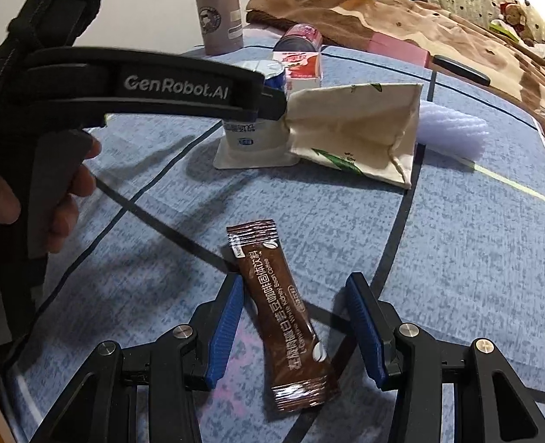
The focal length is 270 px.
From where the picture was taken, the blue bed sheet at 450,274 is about 5 inches away.
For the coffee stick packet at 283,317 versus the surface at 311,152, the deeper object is the surface at 311,152.
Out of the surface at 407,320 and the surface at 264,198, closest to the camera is the surface at 407,320.
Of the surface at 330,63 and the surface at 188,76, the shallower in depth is the surface at 188,76.
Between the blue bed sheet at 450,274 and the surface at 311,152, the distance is 4 inches.
